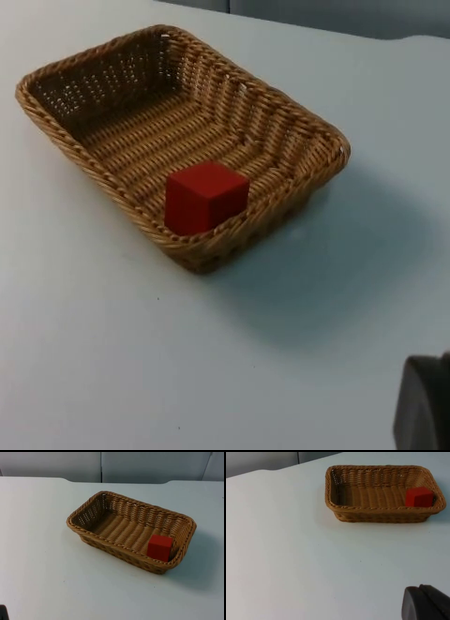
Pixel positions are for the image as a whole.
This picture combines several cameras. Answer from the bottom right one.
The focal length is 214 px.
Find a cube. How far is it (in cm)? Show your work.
Position in the image: (419, 497)
Edges: (406, 496), (433, 496)
Apparent size = 433 − 406 = 27 px
Physical size ≈ 6.9 cm
Depth = focal length × physical size ÷ apparent size = 214 × 6.9 ÷ 27 = 54.7 cm
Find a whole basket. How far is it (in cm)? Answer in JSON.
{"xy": [380, 509], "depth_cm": 51.5}
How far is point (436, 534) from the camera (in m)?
0.552
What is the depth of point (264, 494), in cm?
63.8
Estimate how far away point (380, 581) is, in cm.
45.2
